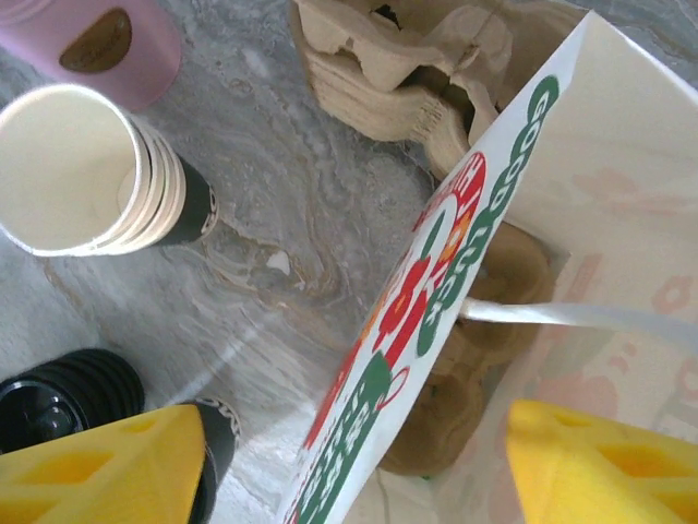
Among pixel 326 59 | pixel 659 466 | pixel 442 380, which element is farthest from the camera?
pixel 442 380

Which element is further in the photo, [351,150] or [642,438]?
[351,150]

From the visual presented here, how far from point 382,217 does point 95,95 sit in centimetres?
22.5

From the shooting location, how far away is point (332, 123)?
374 mm

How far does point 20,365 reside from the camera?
38.3 centimetres

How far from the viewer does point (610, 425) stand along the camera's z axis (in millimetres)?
77

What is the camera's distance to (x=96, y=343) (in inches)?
14.96

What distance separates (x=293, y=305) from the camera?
37.2 cm

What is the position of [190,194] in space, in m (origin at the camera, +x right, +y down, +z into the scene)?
(-0.110, -0.046, 0.292)

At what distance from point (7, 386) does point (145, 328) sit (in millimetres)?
104

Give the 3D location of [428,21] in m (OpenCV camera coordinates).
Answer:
(0.046, -0.142, 0.250)

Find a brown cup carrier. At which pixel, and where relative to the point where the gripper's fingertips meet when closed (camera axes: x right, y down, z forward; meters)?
(467, 352), offset (0.087, 0.032, 0.226)

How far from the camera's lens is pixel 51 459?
0.228ft

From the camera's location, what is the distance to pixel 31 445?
32.2cm

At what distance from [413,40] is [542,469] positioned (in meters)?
0.231

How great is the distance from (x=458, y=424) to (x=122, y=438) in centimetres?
29.5

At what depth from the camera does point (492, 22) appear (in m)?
0.217

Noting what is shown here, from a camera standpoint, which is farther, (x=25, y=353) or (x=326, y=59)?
(x=25, y=353)
